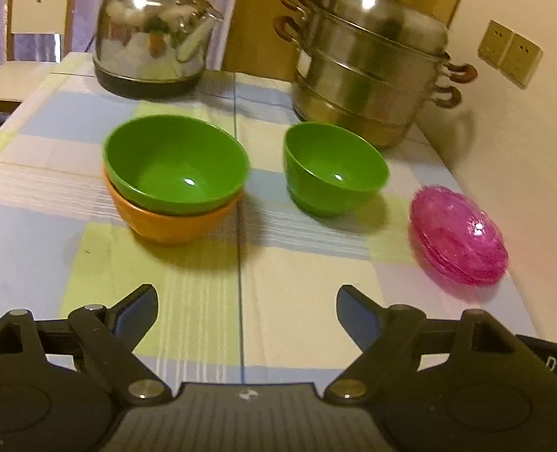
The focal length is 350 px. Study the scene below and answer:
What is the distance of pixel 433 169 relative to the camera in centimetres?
67.7

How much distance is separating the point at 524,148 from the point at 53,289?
0.732 metres

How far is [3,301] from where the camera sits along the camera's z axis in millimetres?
251

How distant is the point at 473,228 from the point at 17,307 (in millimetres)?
618

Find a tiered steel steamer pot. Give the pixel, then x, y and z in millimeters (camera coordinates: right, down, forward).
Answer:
(367, 66), at (148, -254, 504)

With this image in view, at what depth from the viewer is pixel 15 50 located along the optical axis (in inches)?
46.95

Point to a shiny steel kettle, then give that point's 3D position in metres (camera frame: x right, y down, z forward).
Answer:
(155,40), at (-0.200, -0.307, 0.485)

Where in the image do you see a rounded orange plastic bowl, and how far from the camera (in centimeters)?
(173,224), 30.9 centimeters

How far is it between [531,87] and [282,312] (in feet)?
1.920

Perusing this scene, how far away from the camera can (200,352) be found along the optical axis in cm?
29.8

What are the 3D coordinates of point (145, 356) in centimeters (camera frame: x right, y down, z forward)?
(-11.6, 11.9, 27.8)

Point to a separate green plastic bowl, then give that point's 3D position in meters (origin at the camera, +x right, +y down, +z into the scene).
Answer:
(333, 170), at (0.083, -0.083, 0.515)

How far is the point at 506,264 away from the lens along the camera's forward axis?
17.04 inches

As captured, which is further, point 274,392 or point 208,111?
point 208,111

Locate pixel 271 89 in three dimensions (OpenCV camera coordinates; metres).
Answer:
(-0.013, -0.297, 0.715)

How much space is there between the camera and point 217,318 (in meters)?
0.328

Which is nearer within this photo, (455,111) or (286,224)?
(286,224)

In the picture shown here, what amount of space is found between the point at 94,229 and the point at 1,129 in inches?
11.04

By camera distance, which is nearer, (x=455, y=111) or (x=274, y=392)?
(x=274, y=392)

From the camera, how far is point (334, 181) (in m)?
0.512

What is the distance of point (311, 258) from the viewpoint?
415 millimetres
